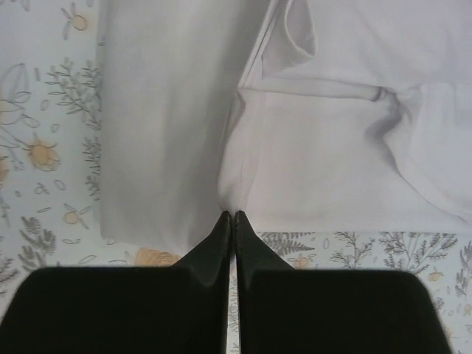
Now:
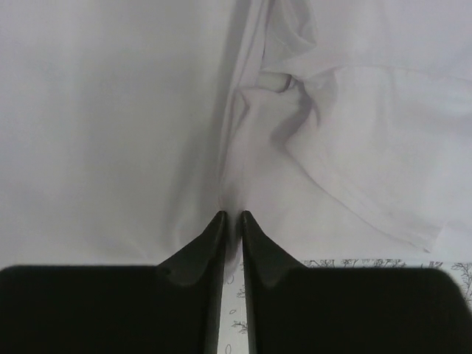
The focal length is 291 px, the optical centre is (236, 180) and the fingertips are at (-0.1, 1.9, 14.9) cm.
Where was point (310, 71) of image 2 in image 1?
[401, 85]
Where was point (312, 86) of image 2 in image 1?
[403, 96]
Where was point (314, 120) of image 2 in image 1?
[407, 121]
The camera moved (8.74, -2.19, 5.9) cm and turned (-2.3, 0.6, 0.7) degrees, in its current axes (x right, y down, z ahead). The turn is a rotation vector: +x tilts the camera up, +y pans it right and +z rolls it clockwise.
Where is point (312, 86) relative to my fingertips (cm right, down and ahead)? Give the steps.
Same point in image 1: (403, 96)
Lens distortion: small
With the camera's turn undone = (403, 96) rotated by (2.3, -0.6, -0.7) degrees = (400, 82)
Shift in x = 400 - 312 = 88 px
Pixels from centre = 400 - 236 = 164 px
Depth = (focal length * move right - pixels from centre * move ahead) / shift = (291 * 8.74 - 164 * 5.9) / 88 = (2543.34 - 967.6) / 88 = 1575.74 / 88 = 17.9 cm
Right of the camera = (x - centre x) * depth / focal length = (312 - 236) * 17.9 / 291 = 4.7 cm
Down from the camera = (y - centre y) * depth / focal length = (86 - 180) * 17.9 / 291 = -5.8 cm
From the fingertips = (right, down, depth) - fingertips = (4.7, -5.8, 17.9) - (-0.1, 1.9, 14.9) = (4.8, -7.7, 3.0) cm
Is that point where the fingertips would close? no
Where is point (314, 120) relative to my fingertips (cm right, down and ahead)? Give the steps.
Same point in image 1: (407, 121)
Lens distortion: small
With the camera's turn undone = (407, 121) rotated by (2.3, -0.6, -0.7) degrees = (404, 107)
Shift in x = 404 - 314 = 90 px
Pixels from centre = 404 - 236 = 168 px
Depth = (focal length * move right - pixels from centre * move ahead) / shift = (291 * 8.74 - 168 * 5.9) / 90 = (2543.34 - 991.2) / 90 = 1552.14 / 90 = 17.2 cm
Right of the camera = (x - centre x) * depth / focal length = (314 - 236) * 17.2 / 291 = 4.6 cm
Down from the camera = (y - centre y) * depth / focal length = (120 - 180) * 17.2 / 291 = -3.5 cm
From the fingertips = (right, down, depth) - fingertips = (4.6, -3.5, 17.2) - (-0.1, 1.9, 14.9) = (4.7, -5.4, 2.3) cm
Is that point where the fingertips would close? no
